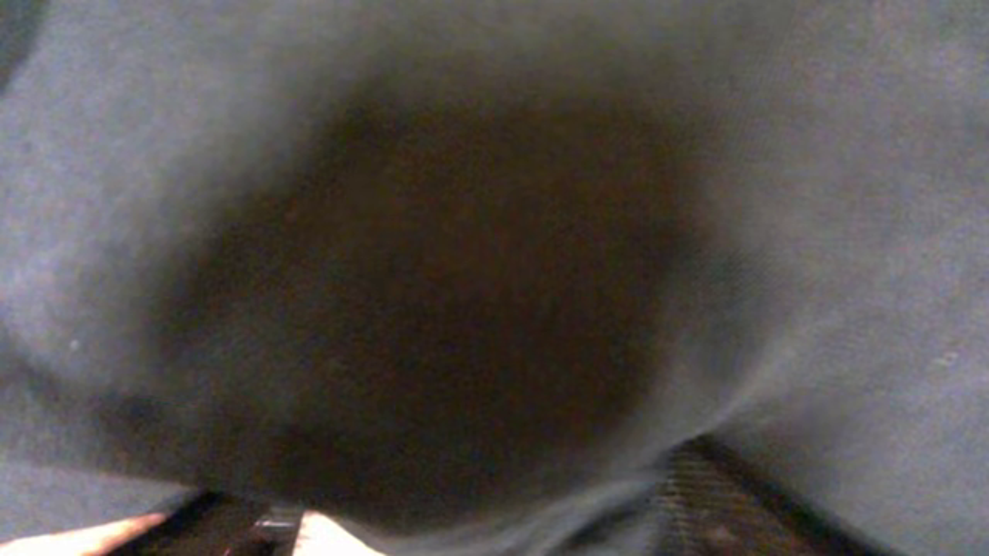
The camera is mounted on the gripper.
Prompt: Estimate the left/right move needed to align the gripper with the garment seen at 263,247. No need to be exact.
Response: Something like 4 cm left.

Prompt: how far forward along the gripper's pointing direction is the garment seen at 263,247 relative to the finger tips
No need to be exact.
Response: Around 2 cm forward.

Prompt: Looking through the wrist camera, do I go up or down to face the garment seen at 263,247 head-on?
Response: Needs to go up.

